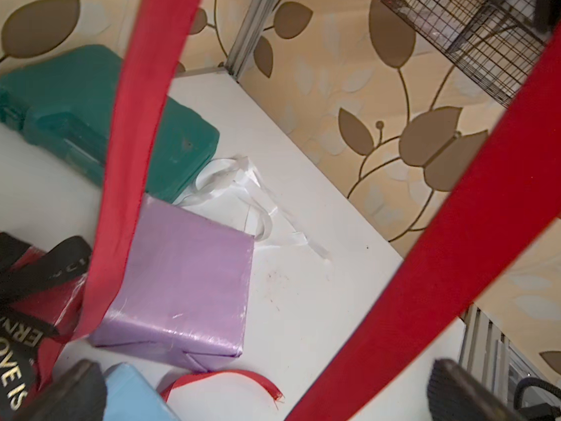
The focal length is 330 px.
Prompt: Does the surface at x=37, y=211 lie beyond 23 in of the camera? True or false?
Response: false

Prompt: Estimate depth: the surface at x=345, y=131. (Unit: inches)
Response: approximately 28.9 in

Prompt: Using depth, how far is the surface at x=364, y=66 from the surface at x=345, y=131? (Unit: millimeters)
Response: approximately 131 mm

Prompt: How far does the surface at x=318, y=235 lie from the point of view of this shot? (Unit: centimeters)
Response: approximately 59.0 cm

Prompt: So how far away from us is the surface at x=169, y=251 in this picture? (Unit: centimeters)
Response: approximately 33.8 cm

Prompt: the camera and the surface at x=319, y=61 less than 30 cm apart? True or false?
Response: false

